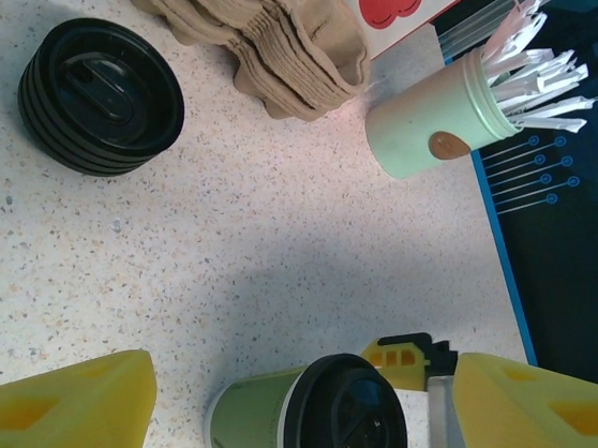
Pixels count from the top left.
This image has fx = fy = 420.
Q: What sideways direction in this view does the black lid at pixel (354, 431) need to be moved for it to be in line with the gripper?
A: left
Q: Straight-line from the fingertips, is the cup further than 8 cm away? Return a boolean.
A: True
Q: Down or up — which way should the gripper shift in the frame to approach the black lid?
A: down
